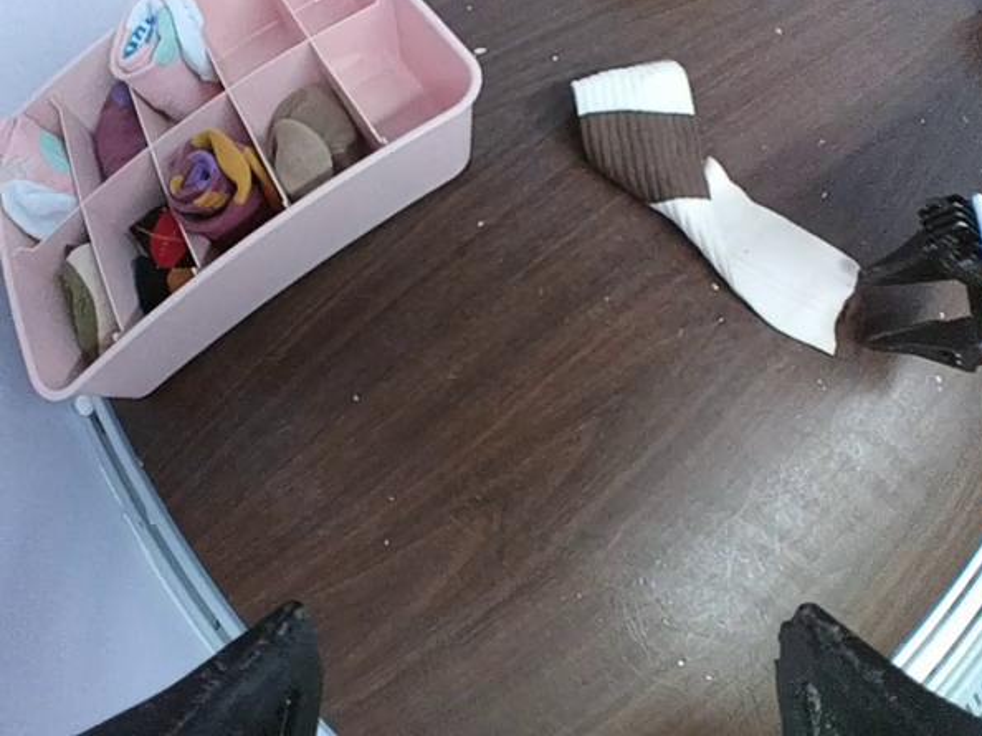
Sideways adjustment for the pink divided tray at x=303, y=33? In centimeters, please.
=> 15.6 cm to the left.
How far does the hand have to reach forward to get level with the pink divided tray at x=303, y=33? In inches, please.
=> 11.1 in.
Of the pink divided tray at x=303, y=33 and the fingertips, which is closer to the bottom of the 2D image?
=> The fingertips.
